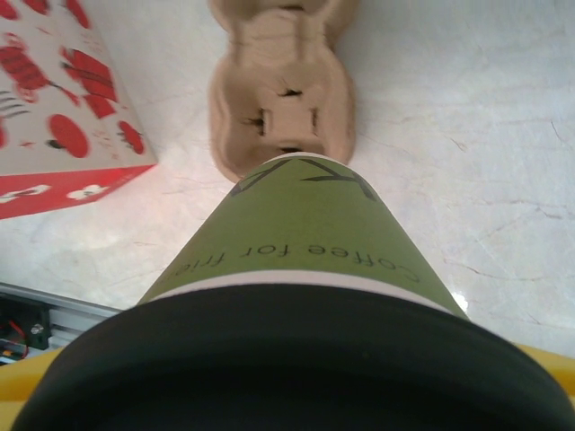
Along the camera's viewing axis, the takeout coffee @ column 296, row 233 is 8.0 cm out.
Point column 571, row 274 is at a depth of 29.0 cm.
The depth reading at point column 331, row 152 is 24.4 cm.
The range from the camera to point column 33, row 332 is 49.2 cm.
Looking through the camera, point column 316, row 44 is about 23.6 cm away.
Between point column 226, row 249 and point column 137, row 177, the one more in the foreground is point column 226, row 249.
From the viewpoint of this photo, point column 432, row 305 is 6.6 cm away.
